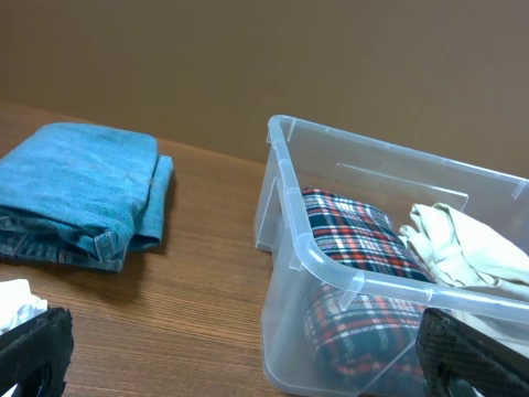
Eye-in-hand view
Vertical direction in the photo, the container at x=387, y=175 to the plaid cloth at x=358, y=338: down.
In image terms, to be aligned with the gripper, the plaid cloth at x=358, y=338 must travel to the left.
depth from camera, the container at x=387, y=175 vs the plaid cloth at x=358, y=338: farther
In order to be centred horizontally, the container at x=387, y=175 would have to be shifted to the left.
